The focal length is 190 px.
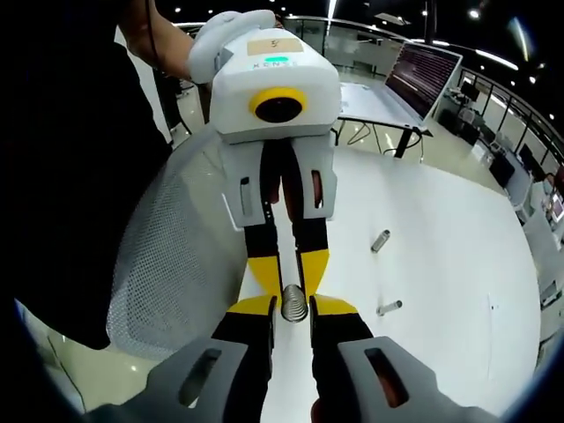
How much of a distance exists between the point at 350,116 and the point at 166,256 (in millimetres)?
453

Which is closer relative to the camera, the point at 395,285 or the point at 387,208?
the point at 395,285

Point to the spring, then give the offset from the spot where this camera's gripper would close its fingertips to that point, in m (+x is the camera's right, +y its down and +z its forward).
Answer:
[293,302], offset (-0.001, -0.001, -0.004)

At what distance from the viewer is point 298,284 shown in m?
0.28

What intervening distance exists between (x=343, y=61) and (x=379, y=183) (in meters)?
5.89

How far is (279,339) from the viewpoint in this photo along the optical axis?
0.738ft

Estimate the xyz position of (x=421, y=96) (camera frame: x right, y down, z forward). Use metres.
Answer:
(0.351, -0.315, 0.324)

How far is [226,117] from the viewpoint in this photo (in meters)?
0.09

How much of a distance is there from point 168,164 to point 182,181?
0.129 feet

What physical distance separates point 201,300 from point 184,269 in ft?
0.21

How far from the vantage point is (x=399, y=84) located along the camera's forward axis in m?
0.42

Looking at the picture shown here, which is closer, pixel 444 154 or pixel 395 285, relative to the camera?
pixel 395 285

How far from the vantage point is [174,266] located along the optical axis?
0.739ft

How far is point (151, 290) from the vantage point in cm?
17.1

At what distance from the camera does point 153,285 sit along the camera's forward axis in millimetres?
178

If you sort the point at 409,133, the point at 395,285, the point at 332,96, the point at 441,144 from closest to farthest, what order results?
1. the point at 332,96
2. the point at 395,285
3. the point at 409,133
4. the point at 441,144

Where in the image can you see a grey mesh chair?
[168,256]

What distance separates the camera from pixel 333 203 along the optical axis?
5.08 inches

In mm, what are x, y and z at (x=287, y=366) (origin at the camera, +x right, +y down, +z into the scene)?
(-2, 212, 199)
